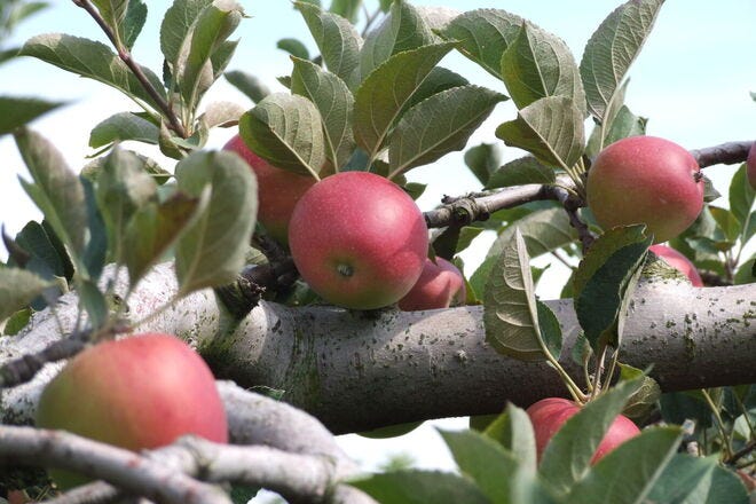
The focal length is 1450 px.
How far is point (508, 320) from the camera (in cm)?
77.1
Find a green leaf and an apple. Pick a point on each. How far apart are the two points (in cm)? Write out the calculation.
Green leaf: at (217, 220), depth ≈ 56.2 cm
Apple: at (134, 395), depth ≈ 54.5 cm
Offset across the image ≈ 7.2 cm
Depth offset = 56.2 - 54.5 = 1.7 cm
Distance = sqrt(offset across the image^2 + depth offset^2) = sqrt(7.2^2 + 1.7^2) = 7.4 cm
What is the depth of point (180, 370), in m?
0.552
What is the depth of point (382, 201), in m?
0.791
